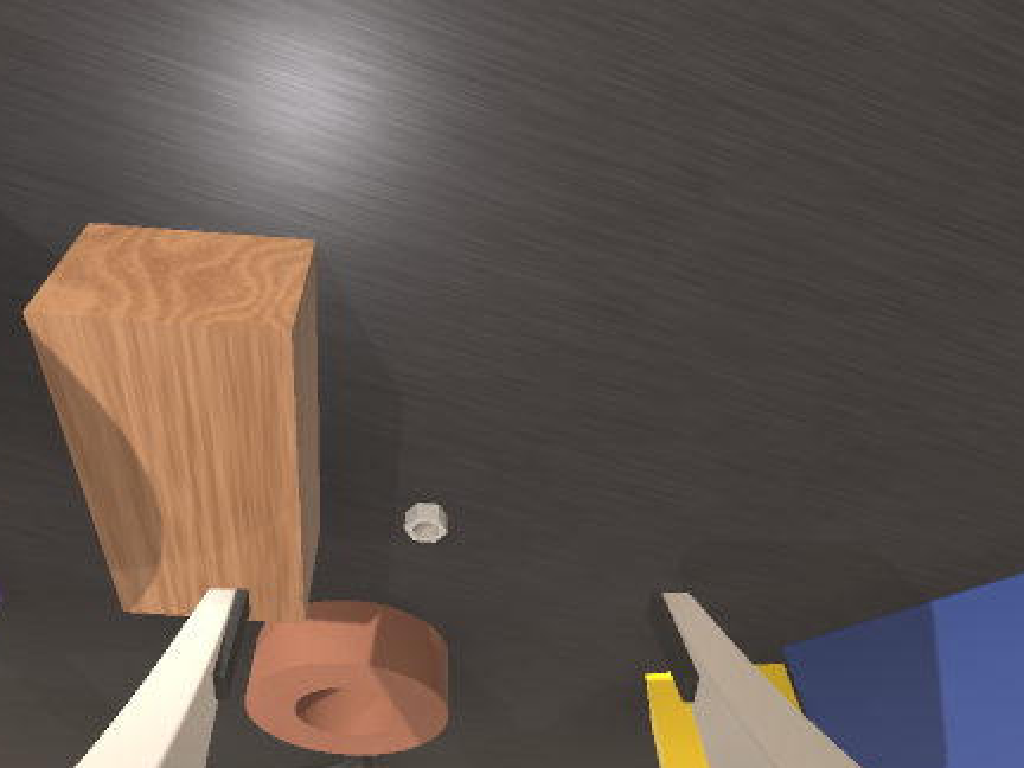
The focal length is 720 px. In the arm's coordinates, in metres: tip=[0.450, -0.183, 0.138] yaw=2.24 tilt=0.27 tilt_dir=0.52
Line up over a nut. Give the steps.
Nut: pixel (425, 522)
Spot straight below the gripper: (448, 424)
Gap right in the picture ≈ -0.004 m
Gap up in the picture ≈ -0.038 m
Picture right, in the arm's axes = (cos(yaw), sin(yaw)) = (cos(2.24), sin(2.24)) = (-0.620, 0.784)
Picture up, in the arm's axes = (-sin(yaw), cos(yaw)) = (-0.784, -0.620)
Move = gap right * picture right + gap up * picture up = -0.004 * (-0.620, 0.784) + (-0.038) * (-0.784, -0.620) = (0.032, 0.020) m
Target = tip + move = (0.450, -0.183) + (0.032, 0.020) = (0.482, -0.163) m
Length of the move = sqrt(0.032^2 + 0.020^2) = 0.038 m
Lined up to begin with (within 0.02 m)? 0.038 >= 0.02, so no
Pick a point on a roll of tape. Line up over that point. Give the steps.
Roll of tape: pixel (349, 660)
Spot straight below the gripper: (448, 424)
Gap right in the picture ≈ -0.024 m
Gap up in the picture ≈ -0.078 m
Picture right, in the arm's axes = (cos(yaw), sin(yaw)) = (cos(2.24), sin(2.24)) = (-0.620, 0.784)
Picture up, in the arm's axes = (-sin(yaw), cos(yaw)) = (-0.784, -0.620)
Move = gap right * picture right + gap up * picture up = -0.024 * (-0.620, 0.784) + (-0.078) * (-0.784, -0.620) = (0.076, 0.030) m
Target = tip + move = (0.450, -0.183) + (0.076, 0.030) = (0.526, -0.153) m
Length of the move = sqrt(0.076^2 + 0.030^2) = 0.082 m
Lined up to begin with (within 0.02 m)? 0.082 >= 0.02, so no
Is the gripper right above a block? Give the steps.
Block: pixel (190, 411)
Spot straight below the gripper: (448, 424)
Gap right in the picture ≈ -0.048 m
Gap up in the picture ≈ 0.030 m
Picture right, in the arm's axes = (cos(yaw), sin(yaw)) = (cos(2.24), sin(2.24)) = (-0.620, 0.784)
Picture up, in the arm's axes = (-sin(yaw), cos(yaw)) = (-0.784, -0.620)
Move = gap right * picture right + gap up * picture up = -0.048 * (-0.620, 0.784) + 0.030 * (-0.784, -0.620) = (0.006, -0.056) m
Target = tip + move = (0.450, -0.183) + (0.006, -0.056) = (0.456, -0.239) m
Length of the move = sqrt(0.006^2 + (-0.056)^2) = 0.056 m
Lined up (within 0.02 m)? 0.056 >= 0.02, so no
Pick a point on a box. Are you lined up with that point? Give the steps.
Box: pixel (961, 717)
Spot straight below the gripper: (448, 424)
Gap right in the picture ≈ 0.134 m
Gap up in the picture ≈ -0.069 m
Picture right, in the arm's axes = (cos(yaw), sin(yaw)) = (cos(2.24), sin(2.24)) = (-0.620, 0.784)
Picture up, in the arm's axes = (-sin(yaw), cos(yaw)) = (-0.784, -0.620)
Move = gap right * picture right + gap up * picture up = 0.134 * (-0.620, 0.784) + (-0.069) * (-0.784, -0.620) = (-0.029, 0.148) m
Target = tip + move = (0.450, -0.183) + (-0.029, 0.148) = (0.421, -0.035) m
Length of the move = sqrt((-0.029)^2 + 0.148^2) = 0.151 m
Lined up (within 0.02 m)? 0.151 >= 0.02, so no
